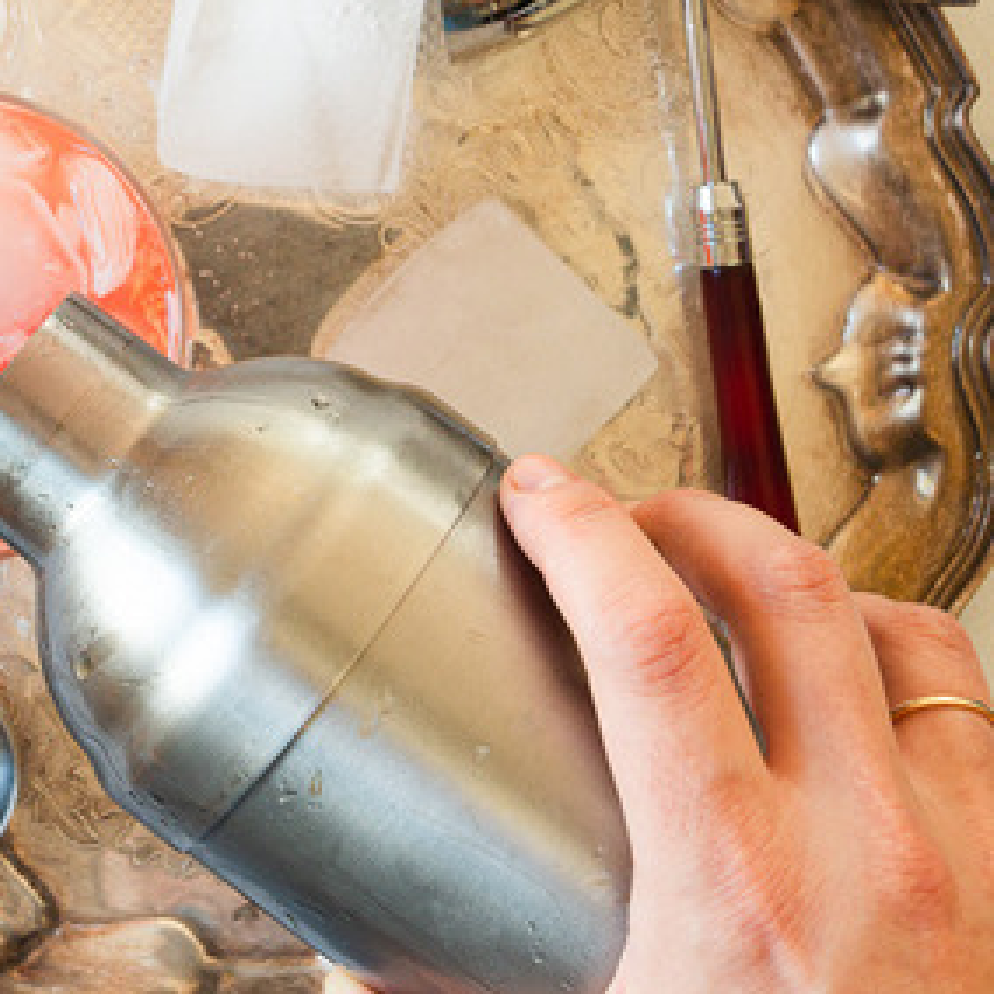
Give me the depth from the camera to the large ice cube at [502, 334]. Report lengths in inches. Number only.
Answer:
16.5
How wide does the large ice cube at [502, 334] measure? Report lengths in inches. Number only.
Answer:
1.6
